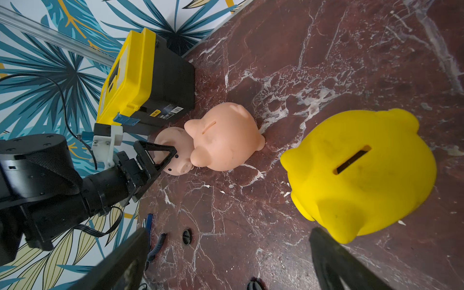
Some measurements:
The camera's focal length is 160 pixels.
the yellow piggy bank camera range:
5 in.
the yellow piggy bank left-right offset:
Right by 4 in.
